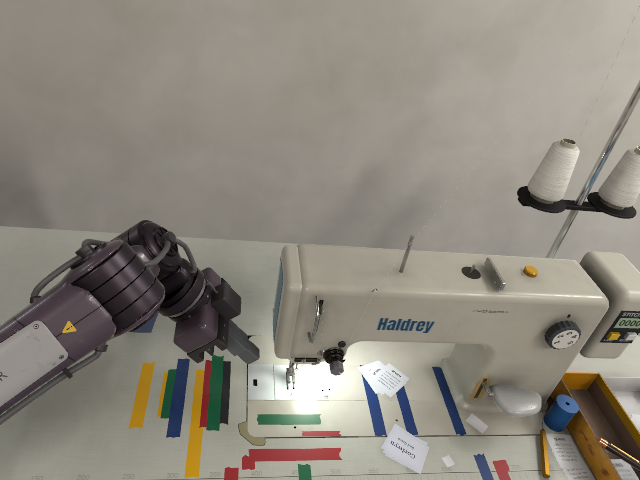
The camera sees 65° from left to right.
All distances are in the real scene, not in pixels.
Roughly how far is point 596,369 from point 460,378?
0.913 ft

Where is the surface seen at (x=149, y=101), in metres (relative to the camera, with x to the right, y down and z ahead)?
(-0.413, -0.335, 1.208)

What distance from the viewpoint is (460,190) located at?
1462mm

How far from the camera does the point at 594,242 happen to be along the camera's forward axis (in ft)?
5.393

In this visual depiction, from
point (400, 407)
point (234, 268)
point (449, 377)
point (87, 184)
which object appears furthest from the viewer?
point (87, 184)

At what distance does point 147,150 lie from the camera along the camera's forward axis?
1.282 metres

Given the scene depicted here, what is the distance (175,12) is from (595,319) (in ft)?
3.318

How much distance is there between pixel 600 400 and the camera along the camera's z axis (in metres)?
0.778

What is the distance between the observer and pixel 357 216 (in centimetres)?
147.7

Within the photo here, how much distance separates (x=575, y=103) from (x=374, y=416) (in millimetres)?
1068

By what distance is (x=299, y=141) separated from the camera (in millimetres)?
1313

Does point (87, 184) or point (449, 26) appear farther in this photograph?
point (87, 184)

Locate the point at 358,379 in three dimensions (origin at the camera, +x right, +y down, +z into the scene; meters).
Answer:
(0.058, 0.211, 0.755)

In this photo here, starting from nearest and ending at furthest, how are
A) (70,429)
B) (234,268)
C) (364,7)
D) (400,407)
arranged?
1. (70,429)
2. (400,407)
3. (234,268)
4. (364,7)

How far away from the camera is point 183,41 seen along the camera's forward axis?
113.5 cm

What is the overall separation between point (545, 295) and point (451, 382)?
22.5cm

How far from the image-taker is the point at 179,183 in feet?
4.424

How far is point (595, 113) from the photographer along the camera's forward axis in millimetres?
1359

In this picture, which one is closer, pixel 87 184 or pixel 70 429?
pixel 70 429

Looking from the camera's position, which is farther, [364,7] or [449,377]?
[364,7]

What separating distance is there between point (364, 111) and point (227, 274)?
0.615 meters

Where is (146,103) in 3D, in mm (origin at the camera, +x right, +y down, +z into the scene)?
(-421, -331, 1210)

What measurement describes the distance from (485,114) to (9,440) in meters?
1.232
